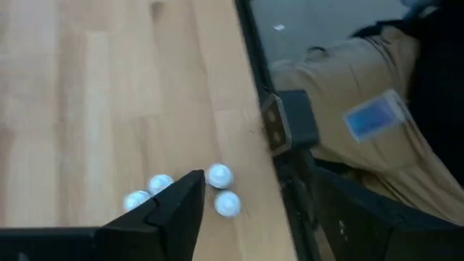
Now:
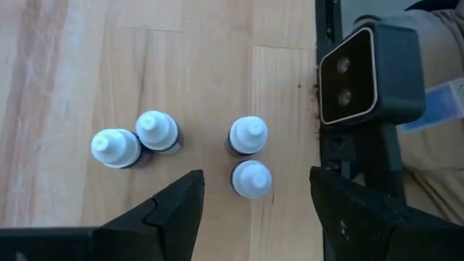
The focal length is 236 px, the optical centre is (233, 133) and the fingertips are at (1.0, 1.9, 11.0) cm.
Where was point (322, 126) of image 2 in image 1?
[271, 155]
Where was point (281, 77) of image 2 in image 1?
[237, 128]
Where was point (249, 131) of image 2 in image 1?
[217, 175]
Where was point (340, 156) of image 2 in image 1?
[289, 173]
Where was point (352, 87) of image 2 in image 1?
[278, 130]
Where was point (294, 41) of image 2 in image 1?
[241, 101]
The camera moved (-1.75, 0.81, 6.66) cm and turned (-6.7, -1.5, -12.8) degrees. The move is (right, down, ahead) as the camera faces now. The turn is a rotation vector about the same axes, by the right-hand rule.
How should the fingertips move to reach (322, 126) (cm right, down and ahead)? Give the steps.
In image 1: (271, 155)
Lens distortion: small
Without the rotation = (271, 155) rotated by (6.7, 1.5, 12.8) degrees = (274, 136)
Shift in x = 274 - 322 = -48 px
Pixels from centre = 274 - 233 = 41 px
Depth = (focal length * move right - pixels from centre * move ahead) / shift = (236 * (-1.75) - 41 * 6.66) / (-48) = (-413 - 273.06) / (-48) = -686.06 / (-48) = 14.3 cm
Right of the camera = (x - centre x) * depth / focal length = (322 - 233) * 14.3 / 236 = 5.4 cm
Down from the camera = (y - centre y) * depth / focal length = (126 - 133) * 14.3 / 236 = -0.4 cm
From the fingertips = (right, down, depth) - fingertips = (5.4, -0.4, 14.3) - (1.0, 1.9, 11.0) = (4.4, -2.3, 3.3) cm
Between the fingers? no
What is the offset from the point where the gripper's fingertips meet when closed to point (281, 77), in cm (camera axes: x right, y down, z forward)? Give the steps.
In image 1: (237, 128)
Lens distortion: small
Without the rotation = (237, 128) rotated by (6.7, 1.5, 12.8) degrees = (247, 102)
Shift in x = 247 - 281 = -34 px
Pixels from centre = 247 - 233 = 14 px
Depth = (focal length * move right - pixels from centre * move ahead) / shift = (236 * (-1.75) - 14 * 6.66) / (-34) = (-413 - 93.24) / (-34) = -506.24 / (-34) = 14.9 cm
Right of the camera = (x - centre x) * depth / focal length = (281 - 233) * 14.9 / 236 = 3.0 cm
Down from the camera = (y - centre y) * depth / focal length = (77 - 133) * 14.9 / 236 = -3.5 cm
From the fingertips = (right, down, depth) - fingertips = (3.0, -3.5, 14.9) - (1.0, 1.9, 11.0) = (2.0, -5.4, 3.9) cm
Between the fingers? no
